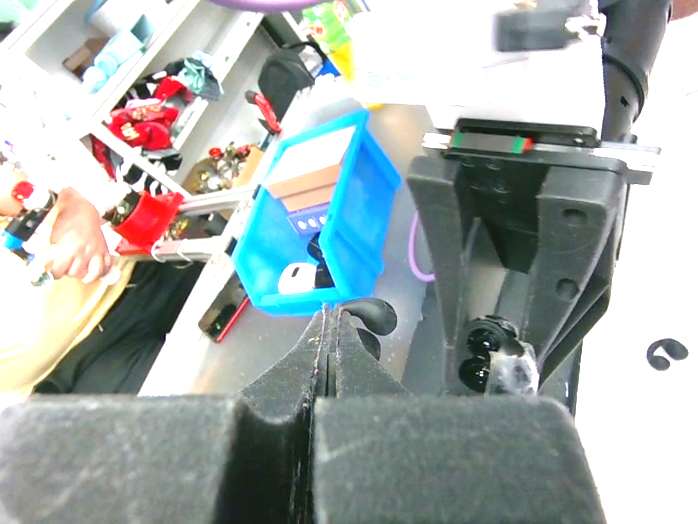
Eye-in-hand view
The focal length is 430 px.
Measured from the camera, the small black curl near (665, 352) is 32 centimeters away.
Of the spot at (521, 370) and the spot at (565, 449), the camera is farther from the spot at (521, 370).
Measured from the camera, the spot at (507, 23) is 10 centimeters away.
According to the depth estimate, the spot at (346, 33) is 64 centimeters from the camera.
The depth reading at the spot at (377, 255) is 52 centimeters.
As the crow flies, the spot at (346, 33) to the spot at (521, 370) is 62 centimeters.
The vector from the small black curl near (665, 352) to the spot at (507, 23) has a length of 32 centimeters.
